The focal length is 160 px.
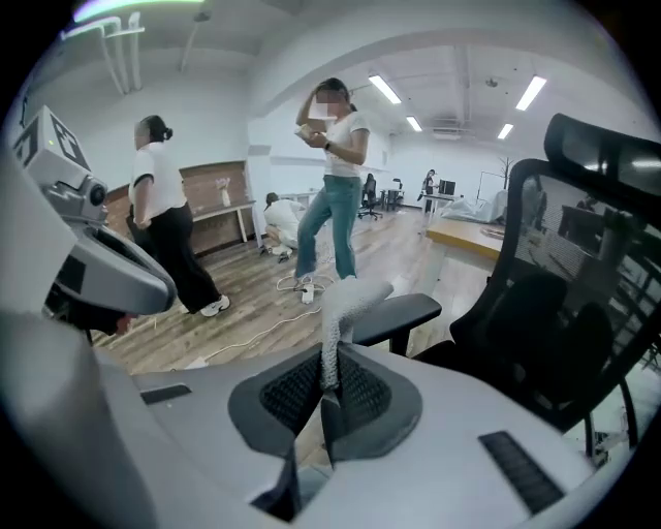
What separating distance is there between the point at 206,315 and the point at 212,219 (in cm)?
179.2

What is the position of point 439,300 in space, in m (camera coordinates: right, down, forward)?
(0.935, 0.295, 1.187)

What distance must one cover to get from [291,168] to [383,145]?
414.5 cm

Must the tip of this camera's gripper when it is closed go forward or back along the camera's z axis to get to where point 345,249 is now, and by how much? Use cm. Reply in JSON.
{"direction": "forward", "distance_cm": 99.0}

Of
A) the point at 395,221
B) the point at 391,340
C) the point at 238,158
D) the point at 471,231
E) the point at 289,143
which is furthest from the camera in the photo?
the point at 395,221

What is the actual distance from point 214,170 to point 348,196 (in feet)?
7.81

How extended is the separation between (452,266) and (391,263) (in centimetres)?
80.9

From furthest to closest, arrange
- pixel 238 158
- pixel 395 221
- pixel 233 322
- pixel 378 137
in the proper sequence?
1. pixel 378 137
2. pixel 395 221
3. pixel 238 158
4. pixel 233 322

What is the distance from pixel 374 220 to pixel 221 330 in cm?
375.0

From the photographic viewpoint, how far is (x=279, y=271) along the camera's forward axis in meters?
1.73

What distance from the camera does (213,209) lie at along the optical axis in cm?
173.8

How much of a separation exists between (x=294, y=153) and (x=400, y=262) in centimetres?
283.8

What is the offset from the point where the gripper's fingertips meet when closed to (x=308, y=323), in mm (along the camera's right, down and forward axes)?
(-162, 359, 962)

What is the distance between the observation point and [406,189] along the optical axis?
16.819 ft

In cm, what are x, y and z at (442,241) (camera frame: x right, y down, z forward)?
(32.2, -7.3, 39.7)

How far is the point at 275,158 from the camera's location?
246.0 cm

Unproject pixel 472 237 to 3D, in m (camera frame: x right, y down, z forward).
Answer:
(0.427, -0.089, 0.376)

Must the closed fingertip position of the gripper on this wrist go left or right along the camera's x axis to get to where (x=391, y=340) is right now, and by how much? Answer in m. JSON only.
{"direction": "right", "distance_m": 0.159}

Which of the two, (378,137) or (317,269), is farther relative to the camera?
(378,137)

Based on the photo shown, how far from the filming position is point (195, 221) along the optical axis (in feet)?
6.33

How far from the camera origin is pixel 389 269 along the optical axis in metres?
1.69

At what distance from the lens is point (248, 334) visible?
0.98 meters

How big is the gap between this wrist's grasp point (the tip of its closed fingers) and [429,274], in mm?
502

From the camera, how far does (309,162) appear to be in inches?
118.97

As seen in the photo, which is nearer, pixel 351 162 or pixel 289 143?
pixel 351 162

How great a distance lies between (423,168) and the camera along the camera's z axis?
4.51m
